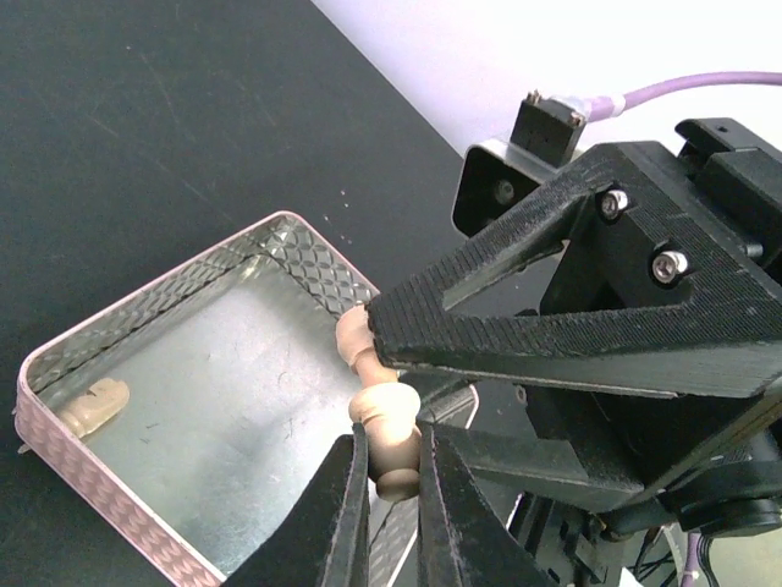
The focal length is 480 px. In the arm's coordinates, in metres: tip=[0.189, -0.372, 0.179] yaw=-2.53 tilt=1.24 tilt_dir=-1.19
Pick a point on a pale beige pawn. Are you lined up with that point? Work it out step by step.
Pale beige pawn: at (386, 406)
Where the gripper would land if it went straight down: (396, 463)
Error right in the picture ≈ -0.008 m
Error up in the picture ≈ 0.007 m
Picture right, in the arm's axes = (cos(yaw), sin(yaw)) = (cos(-2.53), sin(-2.53)) = (-0.819, -0.574)
Picture up, in the arm's axes = (-sin(yaw), cos(yaw)) = (0.574, -0.819)
Move = error right × picture right + error up × picture up = -0.008 × (-0.819, -0.574) + 0.007 × (0.574, -0.819) = (0.011, -0.001) m
New position = tip + move = (0.189, -0.372) + (0.011, -0.001) = (0.200, -0.373) m
Distance to move = √(0.011² + (-0.001)²) = 0.011 m
Lined up (within 0.02 m)? 0.011 < 0.02, so yes
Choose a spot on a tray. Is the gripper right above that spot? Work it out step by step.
Tray: at (221, 347)
Where the gripper would land if it went straight down: (396, 463)
Error right in the picture ≈ -0.015 m
Error up in the picture ≈ 0.119 m
Picture right, in the arm's axes = (cos(yaw), sin(yaw)) = (cos(-2.53), sin(-2.53)) = (-0.819, -0.574)
Picture up, in the arm's axes = (-sin(yaw), cos(yaw)) = (0.574, -0.819)
Move = error right × picture right + error up × picture up = -0.015 × (-0.819, -0.574) + 0.119 × (0.574, -0.819) = (0.081, -0.089) m
New position = tip + move = (0.189, -0.372) + (0.081, -0.089) = (0.270, -0.461) m
Distance to move = √(0.081² + (-0.089)²) = 0.120 m
Lined up (within 0.02 m)? 0.120 ≥ 0.02, so no
